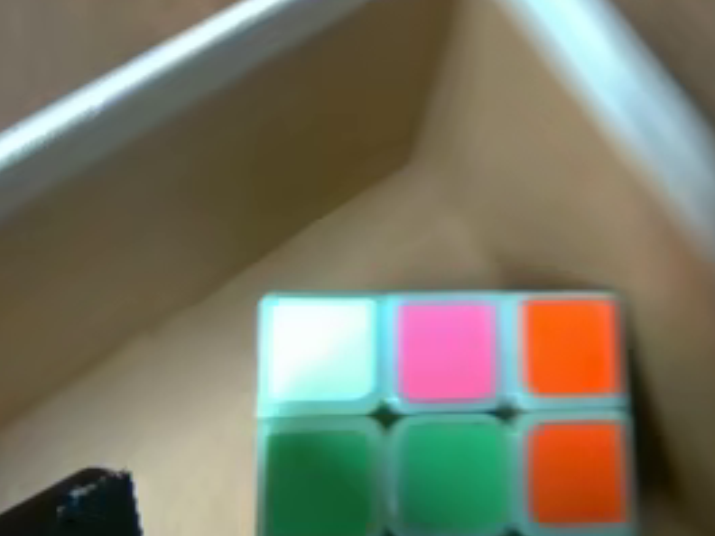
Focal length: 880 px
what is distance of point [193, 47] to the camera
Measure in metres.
0.102

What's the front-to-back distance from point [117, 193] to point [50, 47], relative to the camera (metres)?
0.086

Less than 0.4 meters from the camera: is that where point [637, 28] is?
yes

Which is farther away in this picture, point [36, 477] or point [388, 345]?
point [36, 477]

